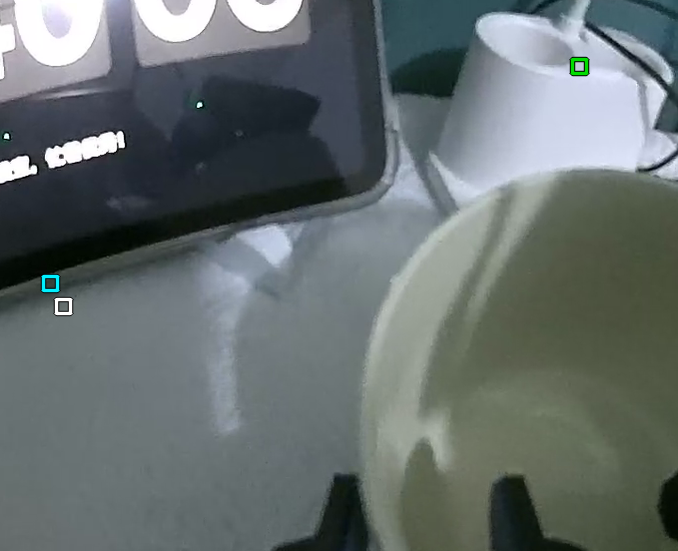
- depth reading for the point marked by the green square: 20.8 cm
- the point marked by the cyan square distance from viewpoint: 18.2 cm
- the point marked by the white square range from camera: 19.1 cm
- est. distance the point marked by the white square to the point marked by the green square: 20.1 cm
